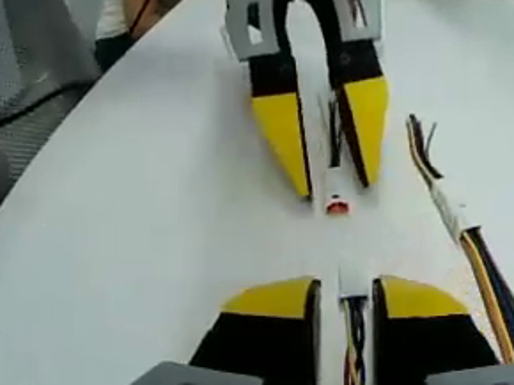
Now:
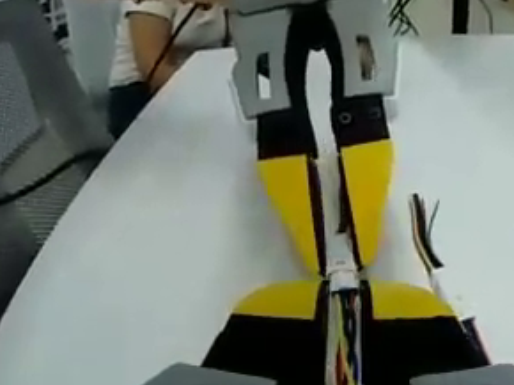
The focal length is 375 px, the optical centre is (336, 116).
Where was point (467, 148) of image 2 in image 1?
[461, 87]
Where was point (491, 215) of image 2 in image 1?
[489, 147]
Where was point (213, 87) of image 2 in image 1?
[203, 29]
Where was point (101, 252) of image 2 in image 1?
[83, 179]
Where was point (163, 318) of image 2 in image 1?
[146, 242]
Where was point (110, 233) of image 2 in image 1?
[93, 160]
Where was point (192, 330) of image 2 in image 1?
[176, 254]
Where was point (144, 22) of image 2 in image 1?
out of view
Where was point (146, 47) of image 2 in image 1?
out of view
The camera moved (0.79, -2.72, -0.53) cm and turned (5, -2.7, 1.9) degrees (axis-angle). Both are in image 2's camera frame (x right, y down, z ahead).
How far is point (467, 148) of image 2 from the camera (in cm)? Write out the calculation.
Same point in image 1: (461, 87)
Lens distortion: too large to triangulate
Estimated depth ≈ 28.5 cm
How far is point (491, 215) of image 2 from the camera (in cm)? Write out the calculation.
Same point in image 1: (489, 147)
Lens distortion: too large to triangulate
Estimated depth ≈ 21.3 cm
